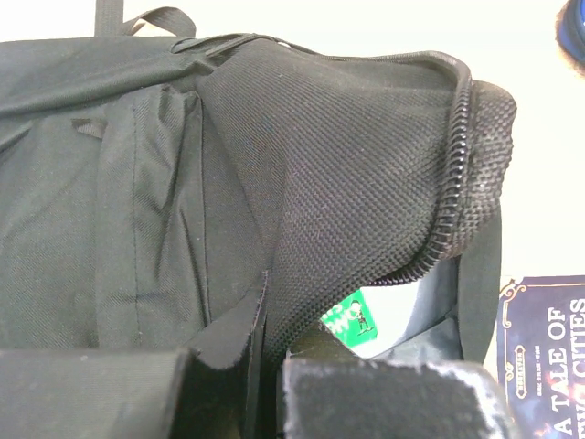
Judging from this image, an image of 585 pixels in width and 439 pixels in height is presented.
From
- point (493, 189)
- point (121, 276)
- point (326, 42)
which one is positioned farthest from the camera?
point (326, 42)

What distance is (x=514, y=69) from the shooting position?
13.33 inches

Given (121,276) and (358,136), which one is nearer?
(358,136)

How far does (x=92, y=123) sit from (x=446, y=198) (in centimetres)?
27.1

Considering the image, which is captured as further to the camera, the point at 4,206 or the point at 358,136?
the point at 4,206

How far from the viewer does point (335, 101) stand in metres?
0.13

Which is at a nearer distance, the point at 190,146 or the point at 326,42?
the point at 190,146

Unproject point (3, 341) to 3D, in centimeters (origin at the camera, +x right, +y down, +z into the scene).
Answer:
(-20.3, 8.2, 24.2)

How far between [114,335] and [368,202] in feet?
0.67

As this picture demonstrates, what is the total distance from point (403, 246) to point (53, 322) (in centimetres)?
25.5

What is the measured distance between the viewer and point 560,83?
33.9 cm

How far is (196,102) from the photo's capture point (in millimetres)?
258

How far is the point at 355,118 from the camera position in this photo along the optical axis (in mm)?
118

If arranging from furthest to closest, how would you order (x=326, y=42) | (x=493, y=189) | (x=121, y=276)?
(x=326, y=42) > (x=121, y=276) > (x=493, y=189)

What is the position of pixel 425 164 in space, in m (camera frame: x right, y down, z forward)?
(0.036, -0.017, 0.102)

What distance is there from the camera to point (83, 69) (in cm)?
25.9

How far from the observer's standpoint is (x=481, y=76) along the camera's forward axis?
335mm

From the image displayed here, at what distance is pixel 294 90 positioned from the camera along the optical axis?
0.15 m

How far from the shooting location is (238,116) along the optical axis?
173 mm

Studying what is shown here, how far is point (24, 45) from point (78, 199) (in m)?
0.12

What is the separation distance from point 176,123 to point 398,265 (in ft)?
0.68

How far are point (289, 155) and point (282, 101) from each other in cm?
2.9

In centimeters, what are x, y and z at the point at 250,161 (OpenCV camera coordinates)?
(-2.2, -2.8, 16.4)
